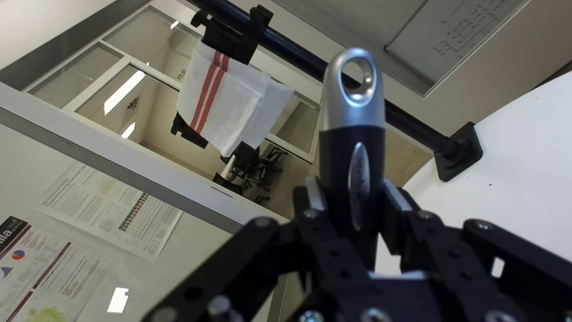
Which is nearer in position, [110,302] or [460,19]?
[460,19]

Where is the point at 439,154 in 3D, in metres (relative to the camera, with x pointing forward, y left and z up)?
(0.556, -0.261, 0.012)

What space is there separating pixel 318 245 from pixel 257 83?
0.43m

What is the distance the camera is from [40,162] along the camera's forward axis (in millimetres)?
2233

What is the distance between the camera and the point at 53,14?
6.962 feet

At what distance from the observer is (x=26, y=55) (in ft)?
6.47

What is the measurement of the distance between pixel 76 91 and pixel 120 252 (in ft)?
4.18

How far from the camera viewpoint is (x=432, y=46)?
159.4 centimetres

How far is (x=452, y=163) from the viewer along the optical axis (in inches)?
20.67

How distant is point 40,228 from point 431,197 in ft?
7.85

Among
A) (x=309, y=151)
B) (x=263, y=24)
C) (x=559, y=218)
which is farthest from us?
(x=309, y=151)

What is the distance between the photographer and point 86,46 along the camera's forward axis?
2460mm

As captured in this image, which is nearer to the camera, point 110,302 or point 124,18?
point 110,302

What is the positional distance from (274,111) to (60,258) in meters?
2.13

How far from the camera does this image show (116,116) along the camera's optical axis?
309.8cm

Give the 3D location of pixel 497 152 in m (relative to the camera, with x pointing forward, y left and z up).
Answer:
(0.465, -0.300, 0.012)

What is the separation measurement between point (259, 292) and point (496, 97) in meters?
1.85

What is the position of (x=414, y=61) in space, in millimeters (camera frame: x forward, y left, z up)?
(1675, -660, 510)

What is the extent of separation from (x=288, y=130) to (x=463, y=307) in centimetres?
461.7

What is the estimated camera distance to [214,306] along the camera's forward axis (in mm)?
84

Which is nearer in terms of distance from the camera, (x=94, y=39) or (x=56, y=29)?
(x=56, y=29)

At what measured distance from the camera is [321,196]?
0.14 meters

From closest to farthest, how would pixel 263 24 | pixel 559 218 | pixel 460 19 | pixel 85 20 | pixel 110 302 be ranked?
1. pixel 559 218
2. pixel 263 24
3. pixel 460 19
4. pixel 110 302
5. pixel 85 20
